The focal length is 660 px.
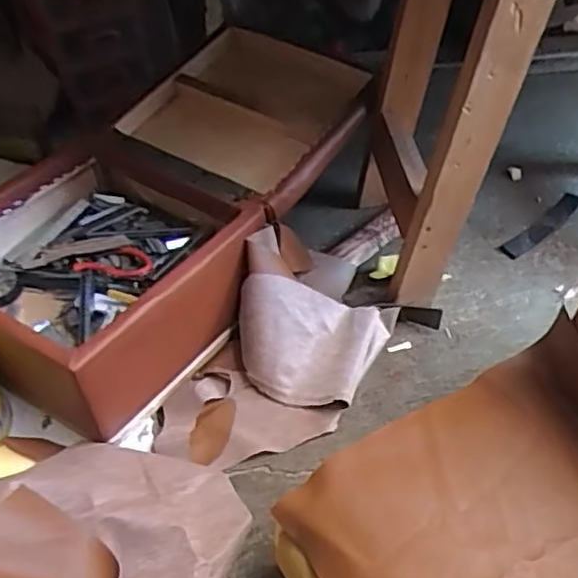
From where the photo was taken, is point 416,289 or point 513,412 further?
point 416,289

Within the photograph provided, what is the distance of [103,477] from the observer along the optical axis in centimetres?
64.8

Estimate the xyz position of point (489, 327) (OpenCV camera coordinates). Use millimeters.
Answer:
(251, 49, 791)

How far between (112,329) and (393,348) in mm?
320

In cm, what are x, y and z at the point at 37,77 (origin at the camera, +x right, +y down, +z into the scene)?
(-40.0, -33.7, 122.5)

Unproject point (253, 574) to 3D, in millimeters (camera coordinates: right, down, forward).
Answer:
(-34, 278, 622)

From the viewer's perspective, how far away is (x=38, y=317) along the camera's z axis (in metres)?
0.787

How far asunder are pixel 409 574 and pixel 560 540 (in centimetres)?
12.1

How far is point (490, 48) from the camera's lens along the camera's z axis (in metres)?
0.593

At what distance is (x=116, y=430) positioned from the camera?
71.2 cm

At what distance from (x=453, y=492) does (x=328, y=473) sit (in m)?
0.105

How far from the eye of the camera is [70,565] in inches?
23.40

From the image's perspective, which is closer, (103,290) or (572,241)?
(103,290)

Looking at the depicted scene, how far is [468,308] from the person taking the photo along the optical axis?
32.28 inches

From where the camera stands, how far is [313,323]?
0.780 metres

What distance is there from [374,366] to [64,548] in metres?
0.372

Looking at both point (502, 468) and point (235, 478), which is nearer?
point (502, 468)

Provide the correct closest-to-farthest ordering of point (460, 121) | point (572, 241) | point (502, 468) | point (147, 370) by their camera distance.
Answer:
point (502, 468), point (460, 121), point (147, 370), point (572, 241)

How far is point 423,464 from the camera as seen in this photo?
0.526 meters

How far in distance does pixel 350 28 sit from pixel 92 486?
0.855m

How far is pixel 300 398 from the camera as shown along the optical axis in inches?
29.31

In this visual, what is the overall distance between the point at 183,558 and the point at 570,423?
37.8 cm

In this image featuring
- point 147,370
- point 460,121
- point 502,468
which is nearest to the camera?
point 502,468
